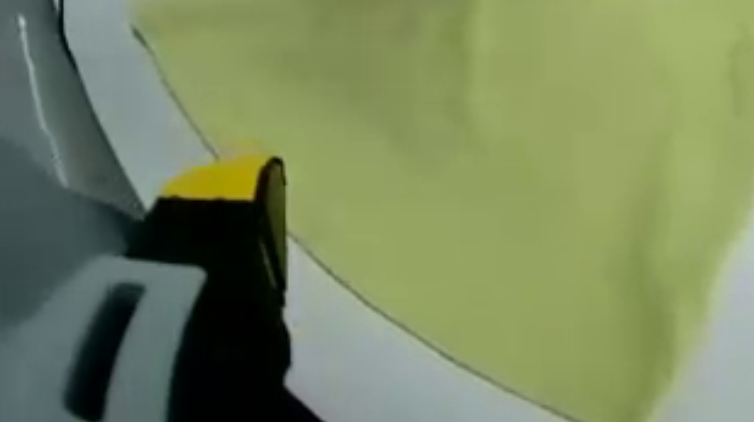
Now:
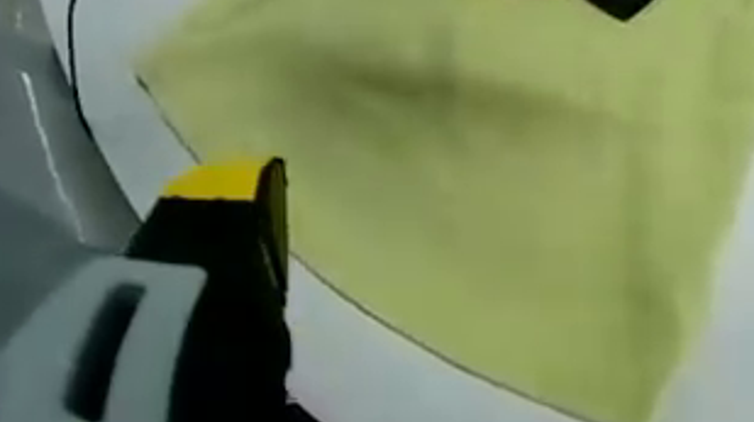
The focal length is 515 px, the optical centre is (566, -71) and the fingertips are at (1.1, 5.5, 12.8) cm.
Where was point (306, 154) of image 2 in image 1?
[306, 130]
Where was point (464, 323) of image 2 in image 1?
[465, 319]
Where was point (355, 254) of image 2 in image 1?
[354, 241]
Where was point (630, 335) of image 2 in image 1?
[630, 337]
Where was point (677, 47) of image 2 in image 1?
[698, 50]
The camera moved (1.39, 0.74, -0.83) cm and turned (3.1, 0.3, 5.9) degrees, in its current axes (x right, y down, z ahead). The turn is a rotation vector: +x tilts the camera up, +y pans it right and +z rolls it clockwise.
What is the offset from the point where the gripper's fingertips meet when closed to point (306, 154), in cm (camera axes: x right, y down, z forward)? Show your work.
In image 1: (306, 130)
Lens distortion: too large to triangulate
Estimated depth ≈ 20.4 cm
Right of the camera ≈ -12.3 cm
Down from the camera ≈ 10.7 cm
Offset = (right, down, depth) - fingertips = (-12.3, 10.7, 20.4) - (1.1, 5.5, 12.8) = (-13.4, 5.2, 7.6) cm
Between the fingers? no
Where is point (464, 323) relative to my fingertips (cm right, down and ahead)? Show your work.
In image 1: (465, 319)
Lens distortion: significant, but it mostly cancels in the depth
With the camera's turn undone = (465, 319) rotated by (-3.1, -0.3, -5.9) degrees = (502, 374)
Disparity in y = 374 - 323 = 51 px
Pixels from centre = 374 - (-71) = 445 px
Depth = (focal length · move down - pixels from centre · move ahead) / disparity = (515 · 0.74 - 445 · (-0.83)) / 51 = (381.1 - (-369.35)) / 51 = 750.45 / 51 = 14.7 cm
Right of the camera ≈ -3.8 cm
Down from the camera ≈ 14.6 cm
Offset = (right, down, depth) - fingertips = (-3.8, 14.6, 14.7) - (1.1, 5.5, 12.8) = (-4.9, 9.1, 1.9) cm
Between the fingers? no
